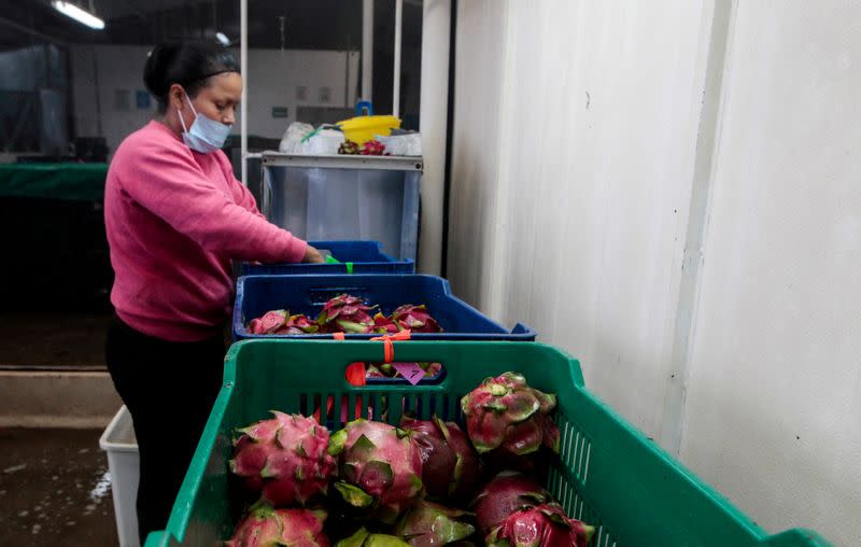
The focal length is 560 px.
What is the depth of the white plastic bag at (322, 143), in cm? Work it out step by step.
Opposite edges: (301, 142), (343, 142)
Physical span ≈ 18.5 cm
Span in pixels = 343 - 301 = 42 px
Distance = focal length · physical span / span in pixels = 560 · 18.5 / 42 = 246.7 cm
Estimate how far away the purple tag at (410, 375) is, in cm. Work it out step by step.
Opposite edges: (392, 363), (418, 383)
Physical span ≈ 5.4 cm
Span in pixels = √((418 - 392)² + (383 - 363)²) = 33 px
Distance = focal length · physical span / span in pixels = 560 · 5.4 / 33 = 91.6 cm
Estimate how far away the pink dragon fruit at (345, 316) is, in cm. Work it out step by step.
Opposite edges: (316, 319), (373, 319)
Physical span ≈ 12.5 cm
Span in pixels = 373 - 316 = 57 px
Distance = focal length · physical span / span in pixels = 560 · 12.5 / 57 = 122.8 cm
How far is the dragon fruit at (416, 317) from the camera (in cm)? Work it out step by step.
Opposite edges: (391, 319), (435, 319)
Physical span ≈ 9.9 cm
Span in pixels = 435 - 391 = 44 px
Distance = focal length · physical span / span in pixels = 560 · 9.9 / 44 = 126.0 cm
